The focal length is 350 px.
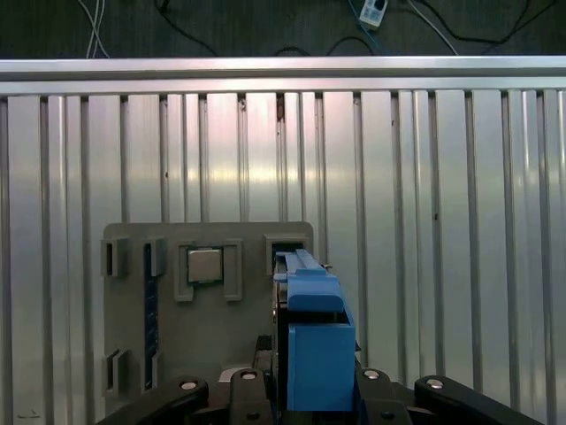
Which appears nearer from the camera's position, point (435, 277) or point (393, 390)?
point (393, 390)

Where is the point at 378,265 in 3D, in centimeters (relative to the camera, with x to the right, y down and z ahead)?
(10.1, 5.0, 36.4)

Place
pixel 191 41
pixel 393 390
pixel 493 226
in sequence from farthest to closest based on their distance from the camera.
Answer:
1. pixel 191 41
2. pixel 493 226
3. pixel 393 390

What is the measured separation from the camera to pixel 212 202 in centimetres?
35.8

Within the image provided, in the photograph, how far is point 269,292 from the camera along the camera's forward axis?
0.349m

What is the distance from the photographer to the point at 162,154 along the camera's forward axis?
1.187 feet

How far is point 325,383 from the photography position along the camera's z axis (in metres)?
0.108

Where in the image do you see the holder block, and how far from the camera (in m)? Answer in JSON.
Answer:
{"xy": [208, 336], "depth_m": 0.347}

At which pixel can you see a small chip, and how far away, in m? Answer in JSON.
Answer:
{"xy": [204, 264], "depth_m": 0.340}

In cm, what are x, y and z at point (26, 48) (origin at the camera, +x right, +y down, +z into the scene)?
(-87.0, -57.4, 118.5)

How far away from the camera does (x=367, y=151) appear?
0.366m

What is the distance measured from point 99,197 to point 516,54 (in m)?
1.481

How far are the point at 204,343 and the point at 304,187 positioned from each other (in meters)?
0.186

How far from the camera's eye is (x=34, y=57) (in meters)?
1.186

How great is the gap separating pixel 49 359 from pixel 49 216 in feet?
0.472

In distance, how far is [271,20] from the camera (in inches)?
47.29

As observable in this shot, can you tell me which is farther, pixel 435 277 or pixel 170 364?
pixel 435 277

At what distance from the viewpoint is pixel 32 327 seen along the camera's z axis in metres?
0.348

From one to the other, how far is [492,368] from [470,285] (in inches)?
3.58
